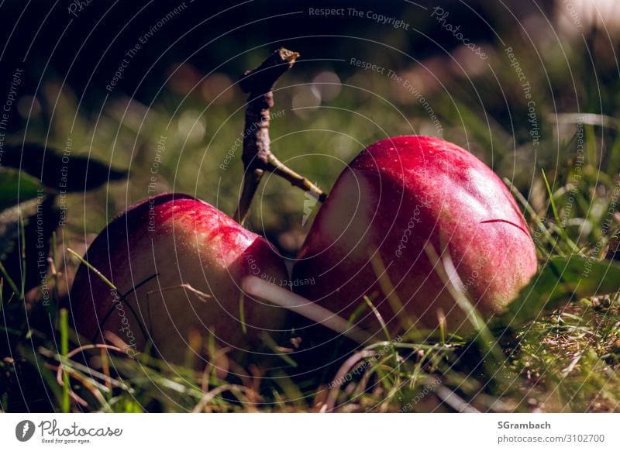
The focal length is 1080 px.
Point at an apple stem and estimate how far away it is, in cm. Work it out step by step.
Position in the image: (260, 132)
Endpoints: (242, 223), (273, 53)
Size in pixels = sqrt((273 - 242)**2 + (223 - 53)**2) = 173 px
True size ~ 5.7 cm
Distance from the camera = focal length * true size / size in pixels = 1080 * 5.7 / 173 = 35.6 cm
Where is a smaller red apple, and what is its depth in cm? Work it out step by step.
Position in the image: (176, 279)
Endpoints: (75, 279), (286, 279)
Size in pixels = 286 - 75 = 211 px
True size ~ 6.4 cm
Distance from the camera = focal length * true size / size in pixels = 1080 * 6.4 / 211 = 32.8 cm
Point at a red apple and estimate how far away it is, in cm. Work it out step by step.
Position in the image: (401, 232)
Endpoints: (299, 253), (527, 227)
Size in pixels = sqrt((527 - 299)**2 + (253 - 227)**2) = 229 px
True size ~ 6.9 cm
Distance from the camera = focal length * true size / size in pixels = 1080 * 6.9 / 229 = 32.5 cm
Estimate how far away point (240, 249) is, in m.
0.326
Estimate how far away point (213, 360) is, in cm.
32.1
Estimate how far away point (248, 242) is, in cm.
32.9
